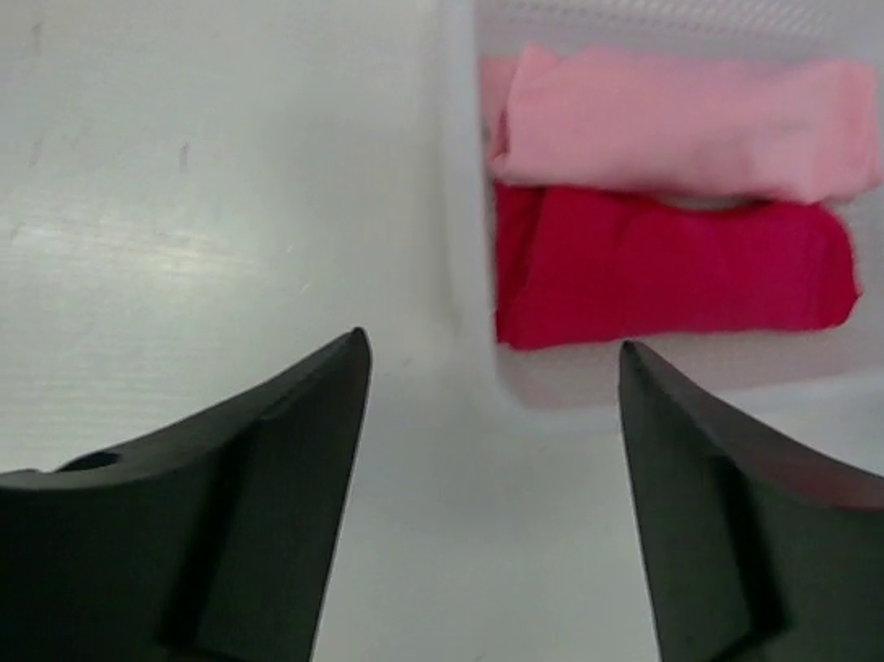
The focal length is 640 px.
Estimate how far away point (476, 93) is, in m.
0.29
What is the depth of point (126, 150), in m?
0.33
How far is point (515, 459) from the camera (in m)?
0.39
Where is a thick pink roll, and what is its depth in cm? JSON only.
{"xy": [595, 117], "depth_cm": 36.9}
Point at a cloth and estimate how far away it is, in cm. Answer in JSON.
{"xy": [595, 264], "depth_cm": 35.8}
